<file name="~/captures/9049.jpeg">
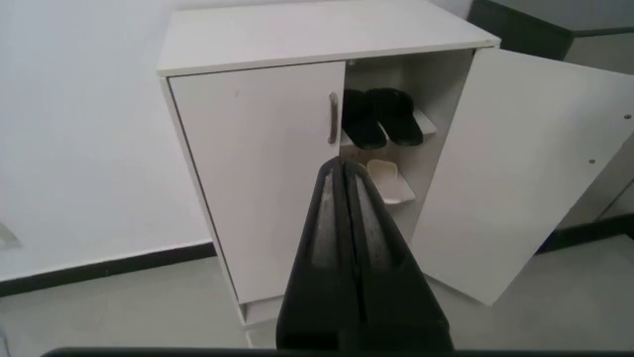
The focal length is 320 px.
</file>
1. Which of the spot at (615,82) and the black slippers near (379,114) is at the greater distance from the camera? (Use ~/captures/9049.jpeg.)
The black slippers near (379,114)
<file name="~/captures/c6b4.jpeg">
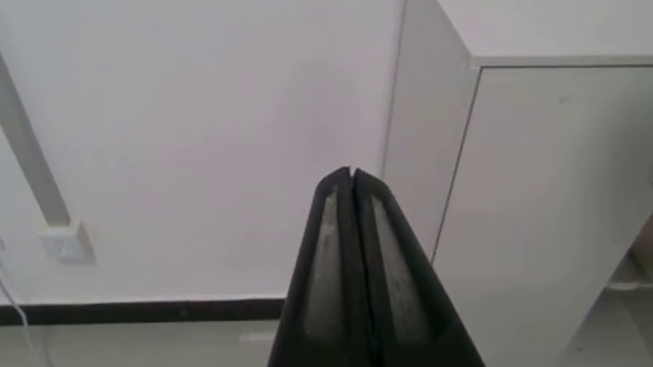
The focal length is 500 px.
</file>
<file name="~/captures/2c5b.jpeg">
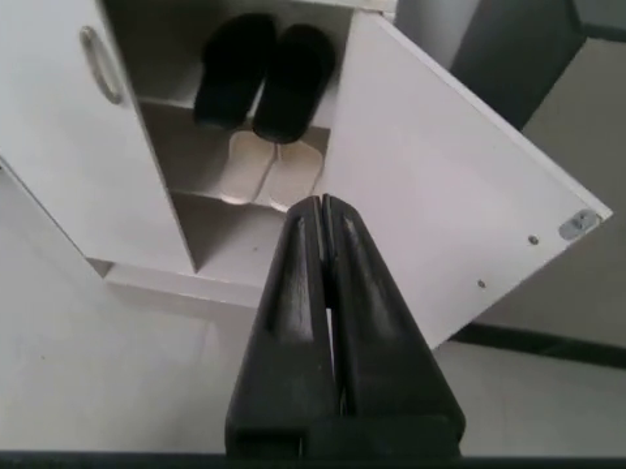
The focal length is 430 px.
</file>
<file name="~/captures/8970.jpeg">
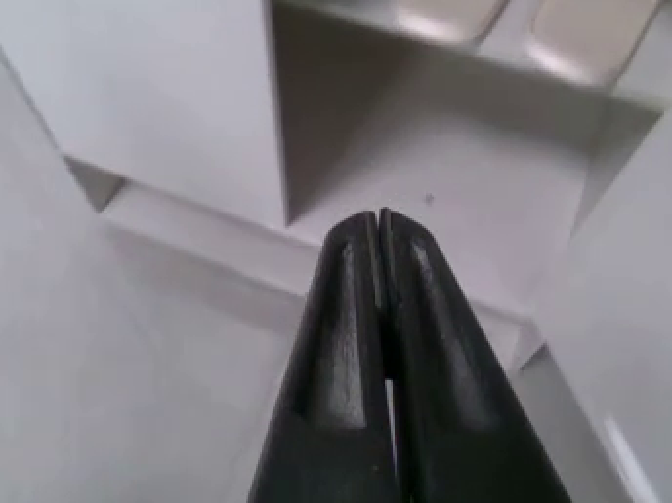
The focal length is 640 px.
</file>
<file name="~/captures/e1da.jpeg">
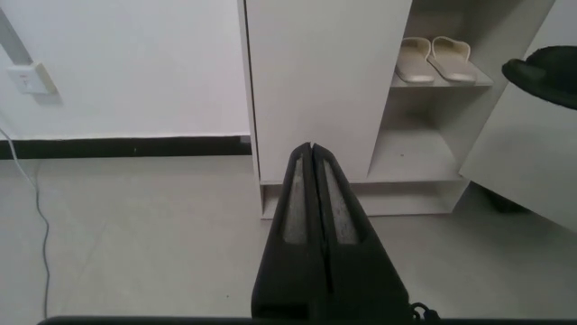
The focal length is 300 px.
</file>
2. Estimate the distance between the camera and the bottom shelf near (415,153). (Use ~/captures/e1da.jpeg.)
Approximately 80.4 cm
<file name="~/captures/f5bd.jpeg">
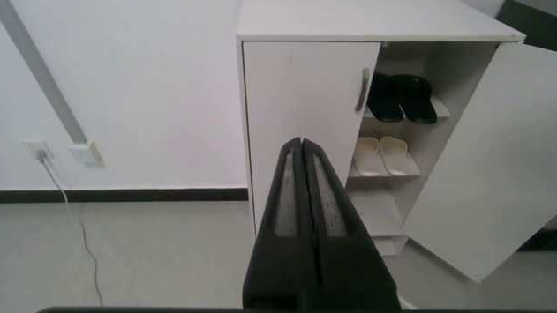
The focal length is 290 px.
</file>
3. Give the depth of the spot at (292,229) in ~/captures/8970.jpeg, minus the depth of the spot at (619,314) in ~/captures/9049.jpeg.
-36.8 cm
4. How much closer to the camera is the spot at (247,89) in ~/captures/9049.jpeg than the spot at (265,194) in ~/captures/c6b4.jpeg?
46.9 cm
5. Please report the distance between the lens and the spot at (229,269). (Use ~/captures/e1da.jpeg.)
Approximately 72.6 cm
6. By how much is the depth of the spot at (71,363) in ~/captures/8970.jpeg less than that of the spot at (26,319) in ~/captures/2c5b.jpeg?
28.1 cm
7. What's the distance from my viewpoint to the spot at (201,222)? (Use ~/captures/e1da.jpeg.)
Approximately 82.4 cm
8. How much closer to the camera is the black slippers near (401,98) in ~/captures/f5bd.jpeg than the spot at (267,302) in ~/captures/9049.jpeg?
24.9 cm
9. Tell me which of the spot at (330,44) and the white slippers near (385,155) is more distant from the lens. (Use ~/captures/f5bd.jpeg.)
The white slippers near (385,155)
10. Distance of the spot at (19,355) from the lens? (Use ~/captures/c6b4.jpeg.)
Approximately 109.5 cm
